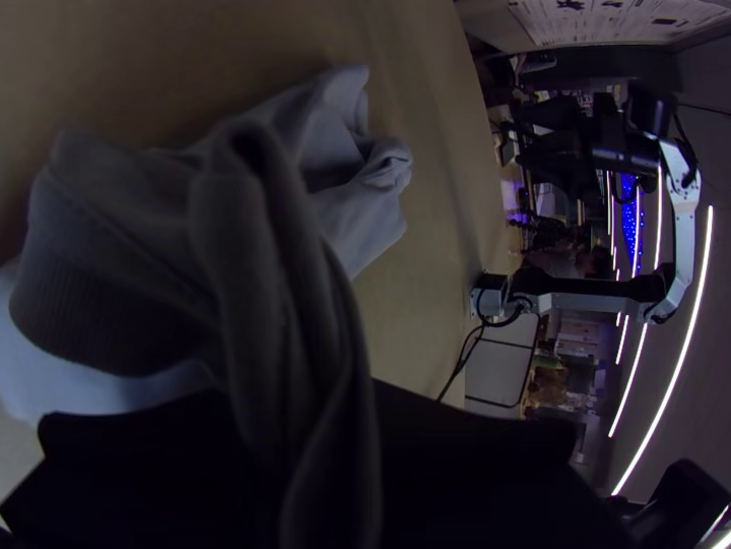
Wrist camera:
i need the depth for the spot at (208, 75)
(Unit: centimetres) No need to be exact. 20
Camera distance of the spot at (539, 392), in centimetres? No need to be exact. 254
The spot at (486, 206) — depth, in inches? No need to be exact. 28
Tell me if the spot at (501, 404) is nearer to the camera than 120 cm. no
